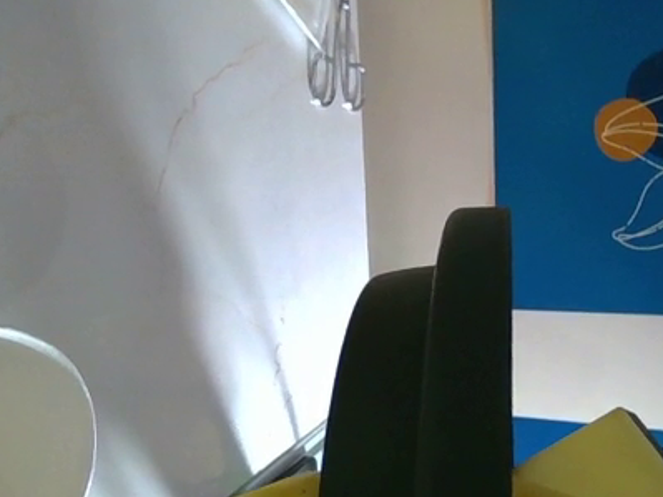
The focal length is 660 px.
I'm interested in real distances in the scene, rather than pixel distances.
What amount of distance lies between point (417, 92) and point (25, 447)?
0.57 metres

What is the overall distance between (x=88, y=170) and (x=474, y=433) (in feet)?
1.11

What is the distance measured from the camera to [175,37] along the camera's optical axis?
0.43m

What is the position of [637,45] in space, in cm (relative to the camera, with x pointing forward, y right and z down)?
(61.1, 29.7, -19.7)

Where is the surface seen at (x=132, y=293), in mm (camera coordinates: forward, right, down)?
(395, -116, 27)

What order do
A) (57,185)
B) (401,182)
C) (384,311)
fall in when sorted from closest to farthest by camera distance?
1. (384,311)
2. (57,185)
3. (401,182)

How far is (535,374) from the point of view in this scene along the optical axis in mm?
700

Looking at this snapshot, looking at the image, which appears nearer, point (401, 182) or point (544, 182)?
point (544, 182)

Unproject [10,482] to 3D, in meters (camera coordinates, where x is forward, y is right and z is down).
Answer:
(0.230, -0.108, 0.080)

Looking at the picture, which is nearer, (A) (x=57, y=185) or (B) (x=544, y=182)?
(A) (x=57, y=185)

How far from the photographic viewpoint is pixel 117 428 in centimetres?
38.5

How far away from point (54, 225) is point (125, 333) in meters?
0.08

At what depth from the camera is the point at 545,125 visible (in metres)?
0.66

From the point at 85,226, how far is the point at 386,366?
31.2cm

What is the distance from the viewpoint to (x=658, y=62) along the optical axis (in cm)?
60.5

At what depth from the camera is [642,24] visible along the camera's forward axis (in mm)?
607

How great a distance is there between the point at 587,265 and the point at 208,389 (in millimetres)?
412

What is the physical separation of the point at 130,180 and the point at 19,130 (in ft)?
0.24

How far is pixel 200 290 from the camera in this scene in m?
0.45

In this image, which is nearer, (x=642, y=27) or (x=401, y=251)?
(x=642, y=27)

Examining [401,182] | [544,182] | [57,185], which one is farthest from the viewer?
[401,182]

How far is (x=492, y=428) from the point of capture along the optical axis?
0.07 meters

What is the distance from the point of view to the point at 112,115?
0.38 metres
